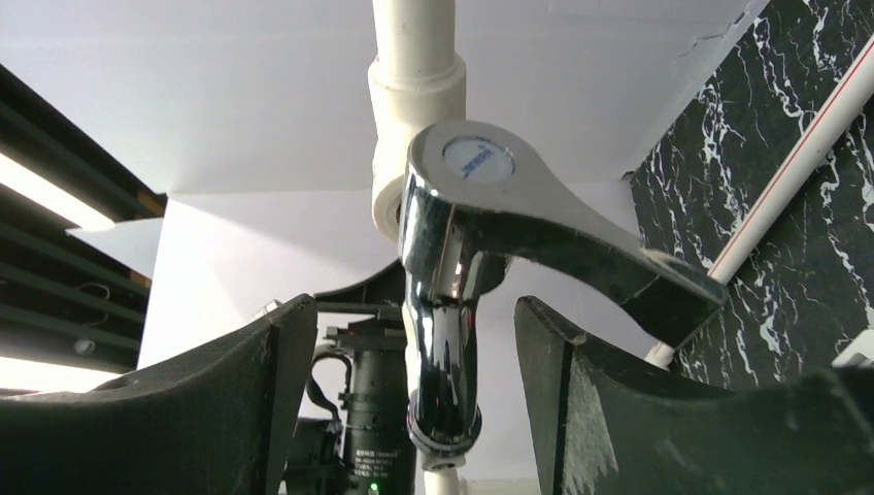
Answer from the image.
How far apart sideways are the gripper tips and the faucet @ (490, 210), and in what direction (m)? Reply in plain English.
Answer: The TCP must translate sideways to align with the faucet @ (490, 210), by 0.017 metres to the right.
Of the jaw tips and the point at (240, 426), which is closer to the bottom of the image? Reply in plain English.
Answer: The point at (240, 426) is nearer the bottom of the image than the jaw tips.
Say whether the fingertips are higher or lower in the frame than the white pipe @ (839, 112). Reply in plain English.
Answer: The fingertips are lower in the frame.
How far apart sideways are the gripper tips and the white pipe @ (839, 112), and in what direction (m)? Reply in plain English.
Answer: The TCP must translate sideways to align with the white pipe @ (839, 112), by 0.358 metres to the right.
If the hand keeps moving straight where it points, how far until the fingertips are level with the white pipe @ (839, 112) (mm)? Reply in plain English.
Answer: Along the tool axis, the white pipe @ (839, 112) sits beyond the tool tip by 250 millimetres.
